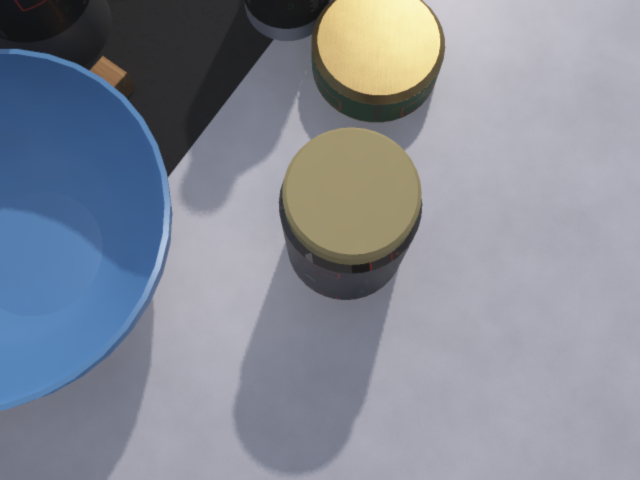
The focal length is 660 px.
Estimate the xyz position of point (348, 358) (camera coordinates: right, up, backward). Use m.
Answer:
(0.017, -0.072, -0.400)

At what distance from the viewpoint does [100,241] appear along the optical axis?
1.358 ft

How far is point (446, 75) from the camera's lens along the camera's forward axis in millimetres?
447

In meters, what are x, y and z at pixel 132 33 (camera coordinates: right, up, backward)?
(-0.129, 0.142, -0.456)

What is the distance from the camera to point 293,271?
1.356 ft

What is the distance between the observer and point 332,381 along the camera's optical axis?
1.300 ft

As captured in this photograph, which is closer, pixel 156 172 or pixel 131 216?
pixel 156 172

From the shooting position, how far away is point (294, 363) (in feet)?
1.309

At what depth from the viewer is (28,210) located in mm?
419

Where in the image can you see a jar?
(349, 211)

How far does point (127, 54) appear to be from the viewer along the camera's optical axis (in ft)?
1.481

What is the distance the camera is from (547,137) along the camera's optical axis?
43.6cm

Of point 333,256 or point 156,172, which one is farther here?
point 156,172

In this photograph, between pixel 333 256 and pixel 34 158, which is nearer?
pixel 333 256

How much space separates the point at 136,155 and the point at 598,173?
0.292m

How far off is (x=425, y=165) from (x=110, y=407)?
9.71 inches

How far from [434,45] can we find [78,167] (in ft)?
0.779

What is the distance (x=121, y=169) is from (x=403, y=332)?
0.654ft
